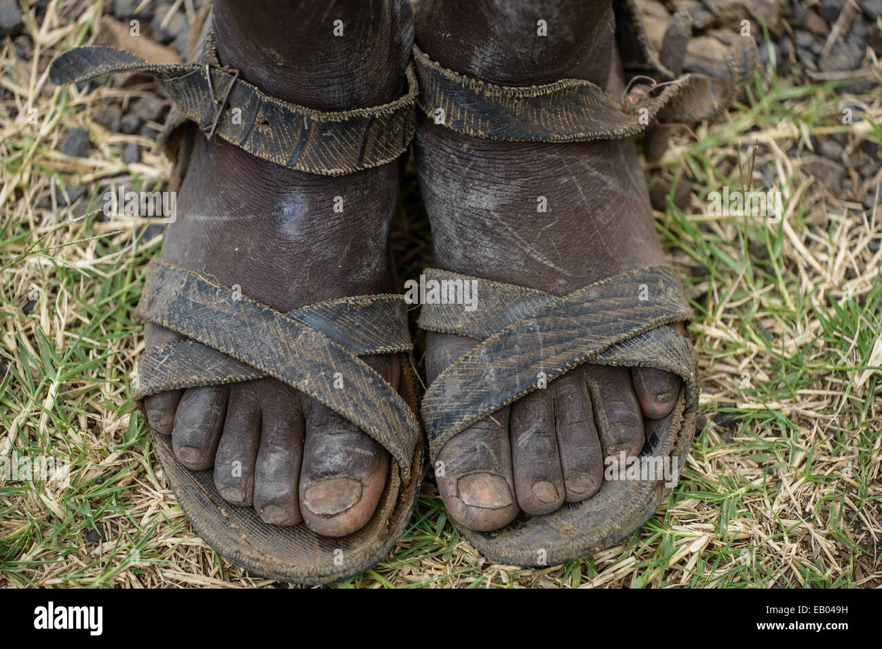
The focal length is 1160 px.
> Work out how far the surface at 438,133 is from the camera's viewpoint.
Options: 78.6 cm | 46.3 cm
46.3 cm
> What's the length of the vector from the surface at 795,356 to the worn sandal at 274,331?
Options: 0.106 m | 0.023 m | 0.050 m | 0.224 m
0.224 m
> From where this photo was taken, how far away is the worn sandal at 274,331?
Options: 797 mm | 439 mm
439 mm
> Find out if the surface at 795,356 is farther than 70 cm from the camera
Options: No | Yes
No
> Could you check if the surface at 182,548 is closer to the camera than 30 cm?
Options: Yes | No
No
